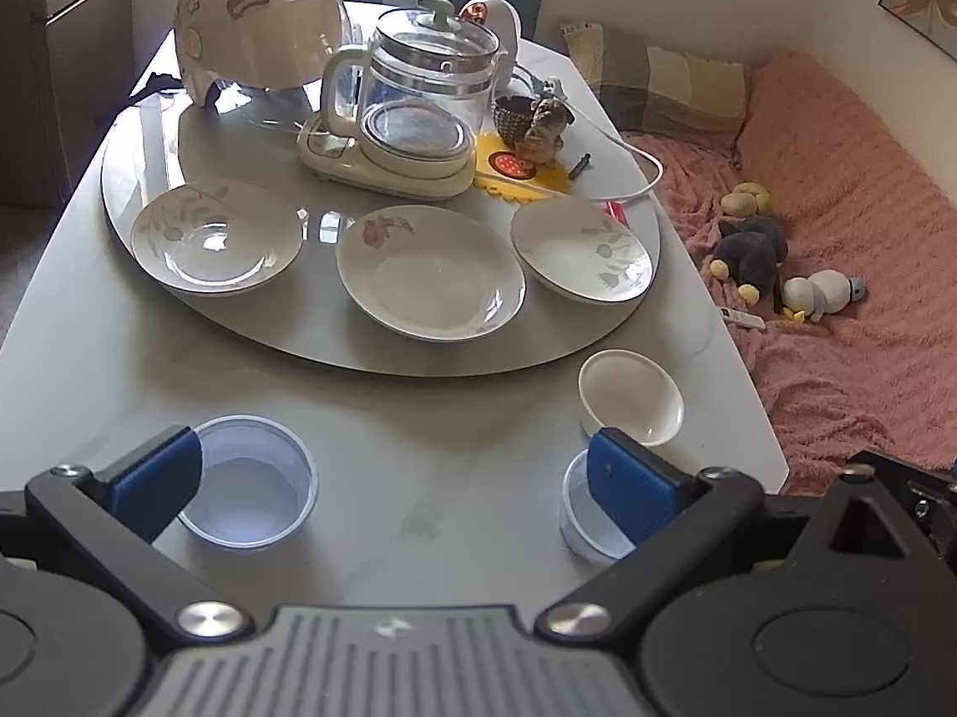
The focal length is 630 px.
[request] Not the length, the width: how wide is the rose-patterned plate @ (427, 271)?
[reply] 20.2 cm
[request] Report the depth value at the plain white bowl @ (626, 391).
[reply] I'd estimate 63.5 cm.
